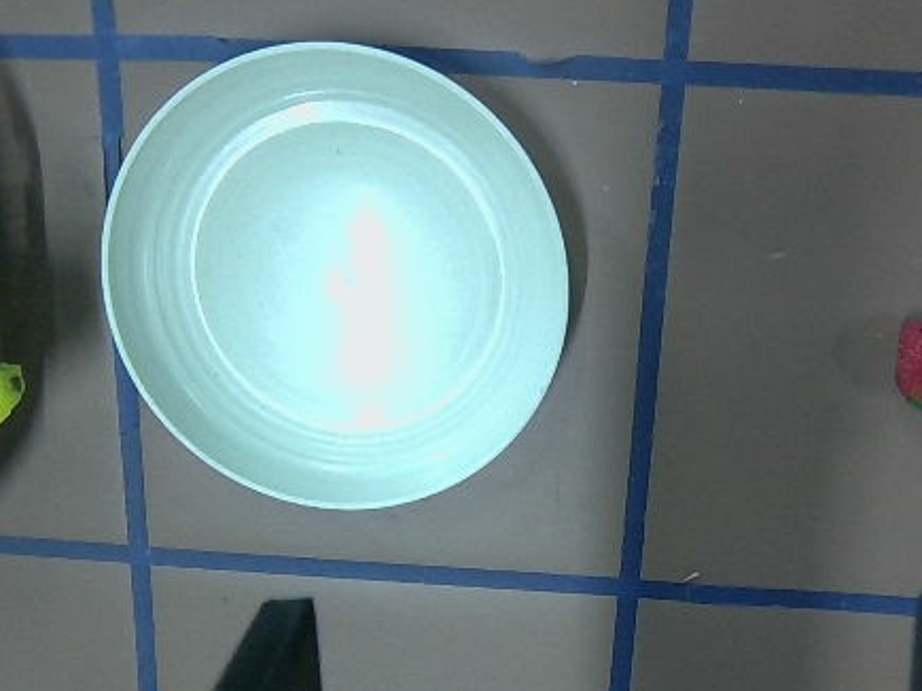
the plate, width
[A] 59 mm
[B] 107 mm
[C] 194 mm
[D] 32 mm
[C]
